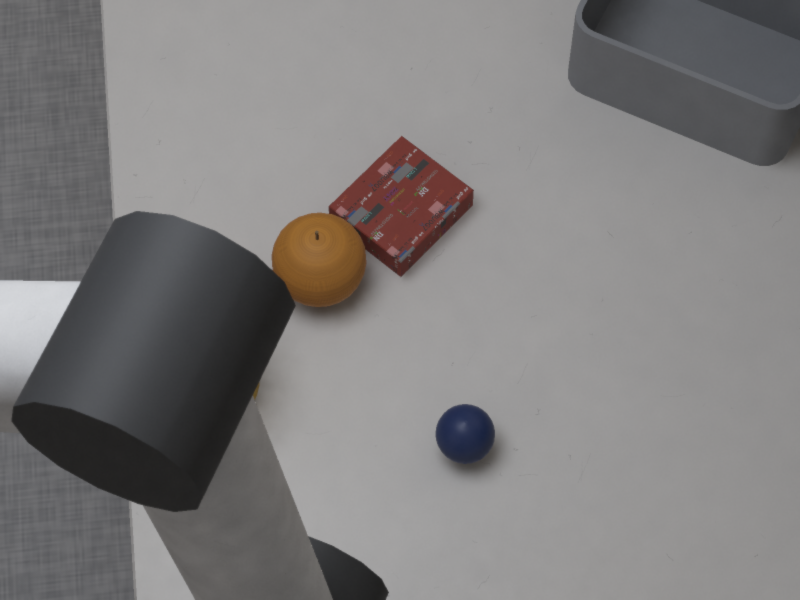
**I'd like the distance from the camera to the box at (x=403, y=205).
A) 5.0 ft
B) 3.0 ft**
A) 5.0 ft

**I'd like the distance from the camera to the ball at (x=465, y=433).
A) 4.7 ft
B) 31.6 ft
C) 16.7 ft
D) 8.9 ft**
A) 4.7 ft

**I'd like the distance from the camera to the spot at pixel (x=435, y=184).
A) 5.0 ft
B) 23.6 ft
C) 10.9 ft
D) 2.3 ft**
A) 5.0 ft

